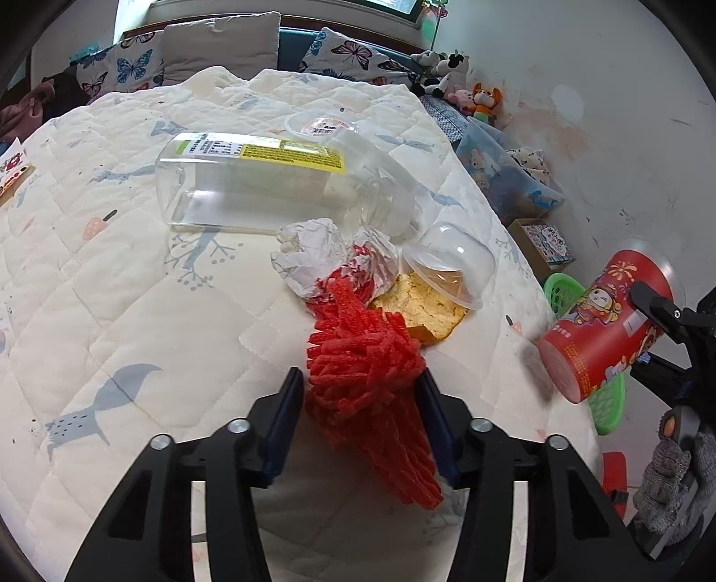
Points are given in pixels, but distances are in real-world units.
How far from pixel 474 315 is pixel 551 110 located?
123.7 centimetres

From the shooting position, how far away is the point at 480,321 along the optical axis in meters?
0.194

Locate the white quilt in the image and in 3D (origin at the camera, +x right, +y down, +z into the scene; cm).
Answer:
(134, 314), at (-12.4, 0.5, 11.7)

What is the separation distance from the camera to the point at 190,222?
15.6 cm

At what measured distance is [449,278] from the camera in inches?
6.31

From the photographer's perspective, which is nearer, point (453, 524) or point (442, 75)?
point (453, 524)

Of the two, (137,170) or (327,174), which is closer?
(327,174)

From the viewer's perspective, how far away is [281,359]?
13.5 cm

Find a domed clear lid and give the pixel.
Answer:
[448, 264]

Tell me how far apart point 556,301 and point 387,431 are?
46.0 cm

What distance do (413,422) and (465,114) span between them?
1468 mm

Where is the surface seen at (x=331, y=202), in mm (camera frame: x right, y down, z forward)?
(-18, -75, 191)

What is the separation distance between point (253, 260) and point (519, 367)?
0.676 feet

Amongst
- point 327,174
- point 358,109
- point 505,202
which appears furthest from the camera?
point 505,202

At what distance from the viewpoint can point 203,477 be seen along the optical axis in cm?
6.2

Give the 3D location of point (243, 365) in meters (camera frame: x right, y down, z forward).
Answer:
(-0.057, 0.030, 0.127)

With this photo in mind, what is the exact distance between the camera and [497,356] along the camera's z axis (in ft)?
0.598

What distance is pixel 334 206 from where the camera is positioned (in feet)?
0.647

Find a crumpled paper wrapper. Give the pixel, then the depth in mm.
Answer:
[313,260], 118 mm

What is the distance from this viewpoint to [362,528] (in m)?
0.102

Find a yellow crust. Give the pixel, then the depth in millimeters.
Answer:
(425,309), 168 millimeters
